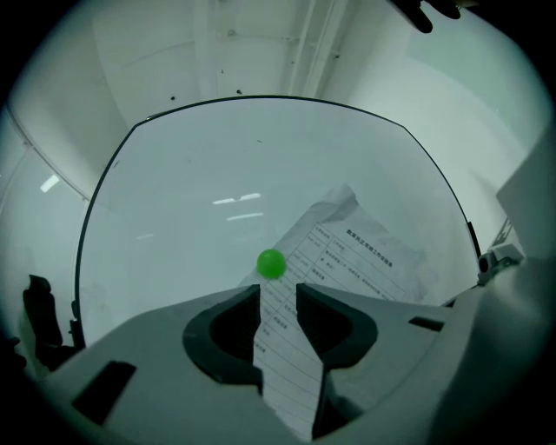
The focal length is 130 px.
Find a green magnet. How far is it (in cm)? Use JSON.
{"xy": [271, 263], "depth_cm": 13.5}
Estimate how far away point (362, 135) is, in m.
0.286
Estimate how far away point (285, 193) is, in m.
0.177
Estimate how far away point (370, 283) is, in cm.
13.0
